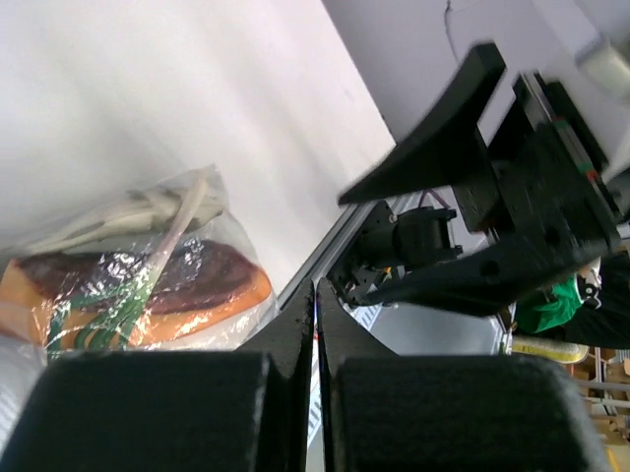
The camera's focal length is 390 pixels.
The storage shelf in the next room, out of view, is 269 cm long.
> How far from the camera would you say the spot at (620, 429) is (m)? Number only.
3.326
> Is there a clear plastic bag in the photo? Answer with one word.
Yes
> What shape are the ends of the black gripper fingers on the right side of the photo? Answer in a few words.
Tapered and pointed
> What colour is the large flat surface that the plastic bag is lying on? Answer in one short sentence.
The surface is white.
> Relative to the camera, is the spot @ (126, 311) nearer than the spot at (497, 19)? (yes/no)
yes
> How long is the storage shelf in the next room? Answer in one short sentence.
The storage shelf is 269 cm long.
